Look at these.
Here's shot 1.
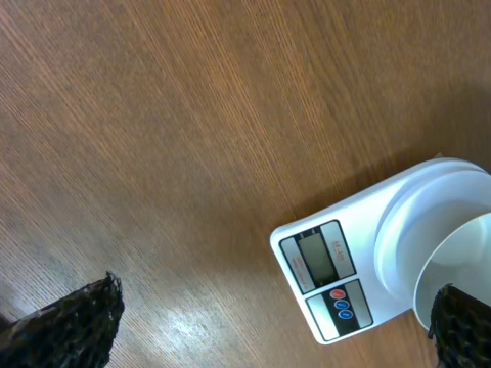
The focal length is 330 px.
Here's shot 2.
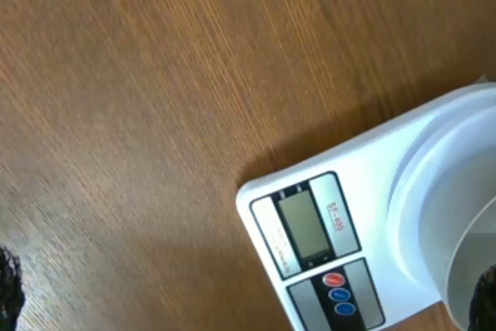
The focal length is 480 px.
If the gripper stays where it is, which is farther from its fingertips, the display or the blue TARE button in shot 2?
blue TARE button
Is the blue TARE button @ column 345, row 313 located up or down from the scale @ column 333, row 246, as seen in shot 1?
down
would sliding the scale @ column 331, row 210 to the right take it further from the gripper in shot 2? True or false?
True
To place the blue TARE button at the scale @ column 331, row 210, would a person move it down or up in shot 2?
up
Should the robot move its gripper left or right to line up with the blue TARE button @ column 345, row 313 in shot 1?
right
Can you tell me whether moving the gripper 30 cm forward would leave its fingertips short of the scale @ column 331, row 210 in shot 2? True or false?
False
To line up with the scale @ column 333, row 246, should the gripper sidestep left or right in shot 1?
right
